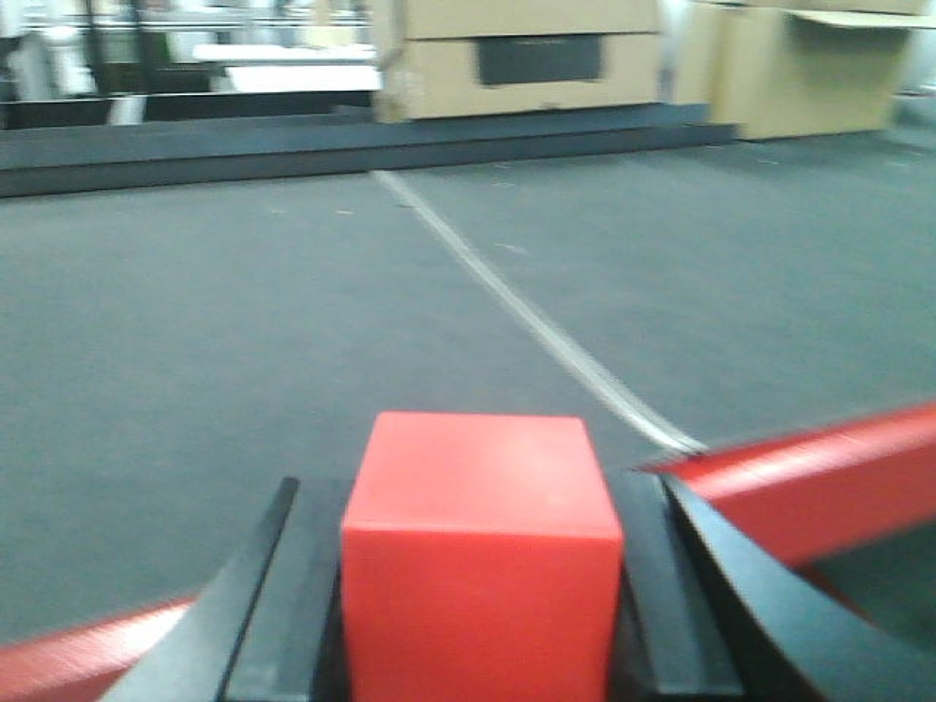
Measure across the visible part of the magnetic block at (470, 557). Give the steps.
Actual size ≈ 3.4 cm
Endpoints: (340, 555), (621, 561)
Apparent size = sqrt((621 - 340)^2 + (561 - 555)^2) = 281 px
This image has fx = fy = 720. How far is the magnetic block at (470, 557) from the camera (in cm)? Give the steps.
Distance = focal length * actual size / apparent size = 720 * 3.4 / 281 = 8.7 cm
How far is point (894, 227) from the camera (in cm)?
102.2
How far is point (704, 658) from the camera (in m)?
0.079
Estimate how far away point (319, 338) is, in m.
0.699
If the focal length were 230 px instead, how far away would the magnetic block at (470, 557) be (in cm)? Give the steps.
Distance = focal length * actual size / apparent size = 230 * 3.4 / 281 = 2.8 cm
